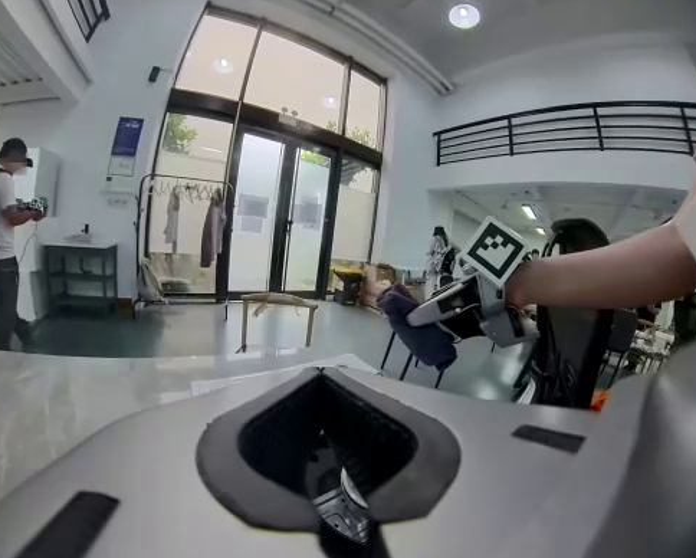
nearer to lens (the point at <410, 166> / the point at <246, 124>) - the point at <246, 124>
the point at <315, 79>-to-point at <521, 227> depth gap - 2.44 m
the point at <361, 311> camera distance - 3.23 m
